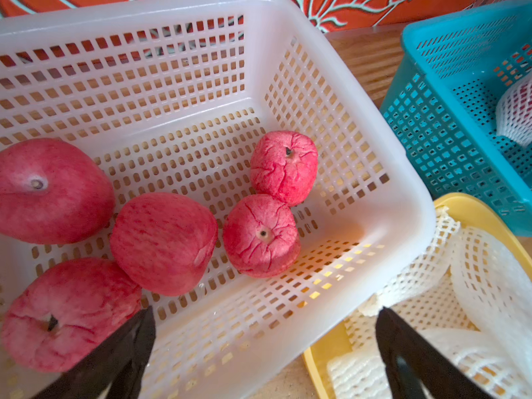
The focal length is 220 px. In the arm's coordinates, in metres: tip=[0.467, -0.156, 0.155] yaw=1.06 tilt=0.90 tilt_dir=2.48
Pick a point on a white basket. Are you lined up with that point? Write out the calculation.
White basket: pixel (161, 83)
Spot straight below the gripper: (246, 310)
Gap right in the image ~ -0.094 m
Gap up in the image ~ 0.196 m
Image right, in the arm's axes = (cos(yaw), sin(yaw)) = (cos(1.06), sin(1.06)) = (0.489, 0.872)
Image up, in the arm's axes = (-sin(yaw), cos(yaw)) = (-0.872, 0.489)
Move = gap right * image right + gap up * image up = -0.094 * (0.489, 0.872) + 0.196 * (-0.872, 0.489) = (-0.217, 0.014) m
New position = tip + move = (0.467, -0.156) + (-0.217, 0.014) = (0.250, -0.142) m
Length of the move = sqrt((-0.217)**2 + 0.014**2) = 0.217 m
Lined up (within 0.02 m)? 0.217 >= 0.02, so no
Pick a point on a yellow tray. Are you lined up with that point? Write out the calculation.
Yellow tray: pixel (469, 211)
Spot straight below the gripper: (246, 310)
Gap right in the image ~ 0.233 m
Gap up in the image ~ 0.086 m
Image right, in the arm's axes = (cos(yaw), sin(yaw)) = (cos(1.06), sin(1.06)) = (0.489, 0.872)
Image up, in the arm's axes = (-sin(yaw), cos(yaw)) = (-0.872, 0.489)
Move = gap right * image right + gap up * image up = 0.233 * (0.489, 0.872) + 0.086 * (-0.872, 0.489) = (0.039, 0.245) m
New position = tip + move = (0.467, -0.156) + (0.039, 0.245) = (0.506, 0.089) m
Length of the move = sqrt(0.039**2 + 0.245**2) = 0.248 m
Lined up (within 0.02 m)? 0.248 >= 0.02, so no
